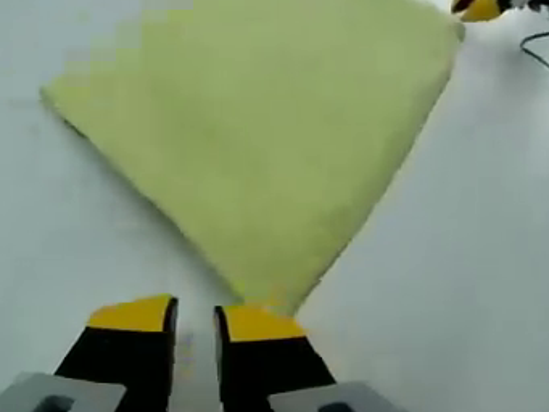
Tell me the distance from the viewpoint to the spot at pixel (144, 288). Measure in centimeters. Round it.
15
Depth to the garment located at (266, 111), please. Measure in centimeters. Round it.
21
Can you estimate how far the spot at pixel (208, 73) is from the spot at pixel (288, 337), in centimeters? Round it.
19
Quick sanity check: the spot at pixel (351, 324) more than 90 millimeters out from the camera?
Yes.
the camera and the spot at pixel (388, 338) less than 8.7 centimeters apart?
No.
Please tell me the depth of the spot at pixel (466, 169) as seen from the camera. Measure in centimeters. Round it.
22
